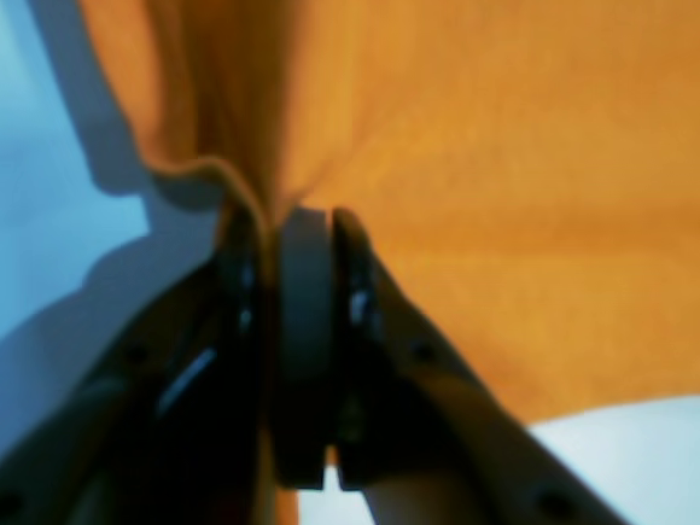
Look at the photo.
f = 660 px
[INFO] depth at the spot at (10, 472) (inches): 2.4
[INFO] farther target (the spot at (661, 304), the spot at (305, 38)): spot at (661, 304)
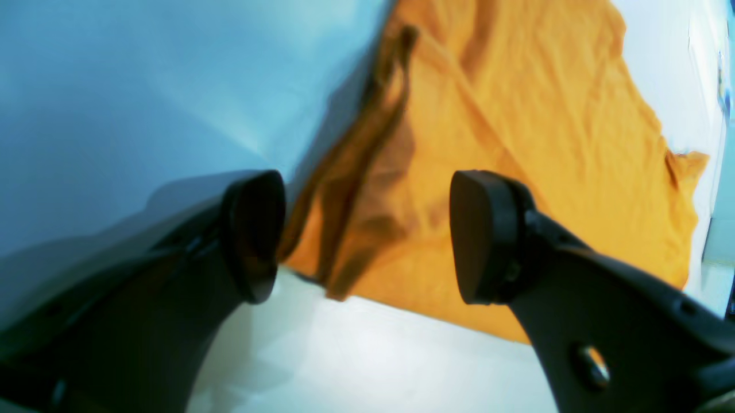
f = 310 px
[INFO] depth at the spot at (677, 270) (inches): 16.6
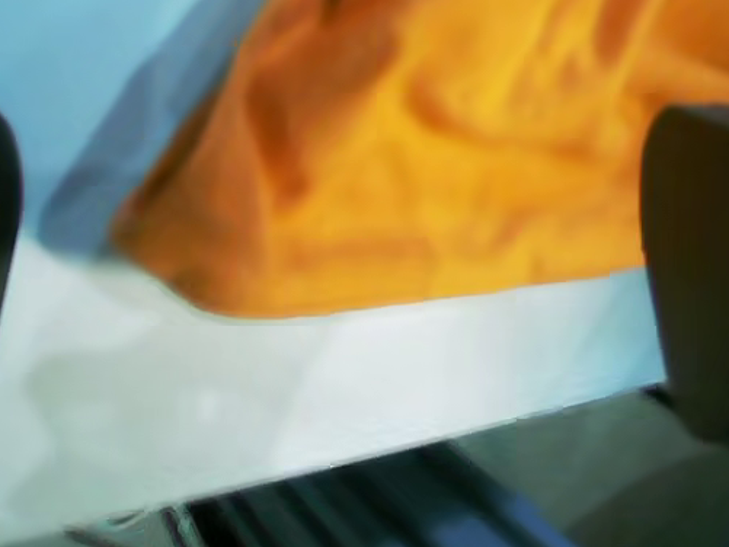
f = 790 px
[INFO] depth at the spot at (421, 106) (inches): 5.6
